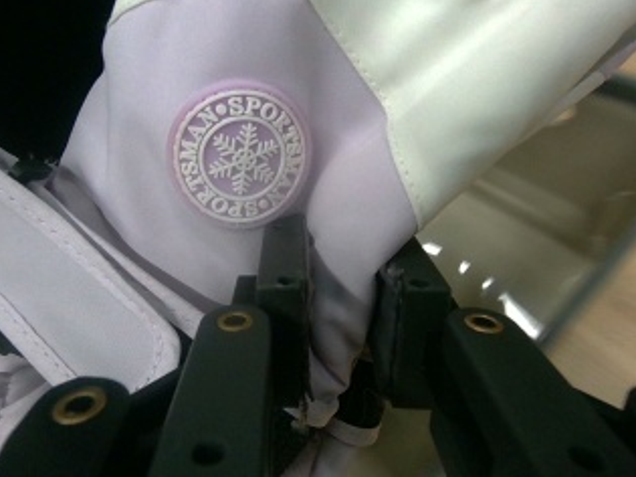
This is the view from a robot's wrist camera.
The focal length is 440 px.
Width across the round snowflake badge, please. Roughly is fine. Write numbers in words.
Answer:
Three centimetres.
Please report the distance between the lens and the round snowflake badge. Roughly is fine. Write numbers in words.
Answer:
Nine centimetres.
